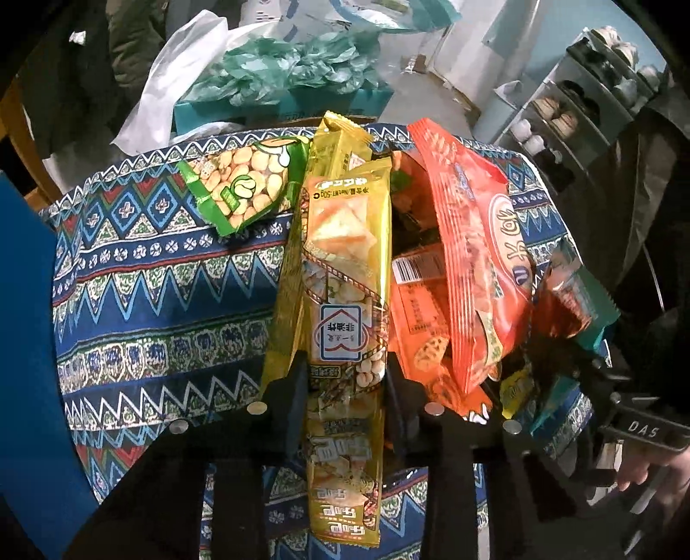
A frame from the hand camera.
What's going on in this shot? A black two-fingered gripper is over a long yellow snack packet, with other colorful snack bags around it on a patterned cloth.
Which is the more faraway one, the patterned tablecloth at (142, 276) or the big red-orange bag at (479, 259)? the patterned tablecloth
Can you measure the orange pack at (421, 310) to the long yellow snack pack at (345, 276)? approx. 49 millimeters
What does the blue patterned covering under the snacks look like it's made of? It looks like woven or printed fabric.
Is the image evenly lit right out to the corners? No, the corners go dark while the middle is well lit.
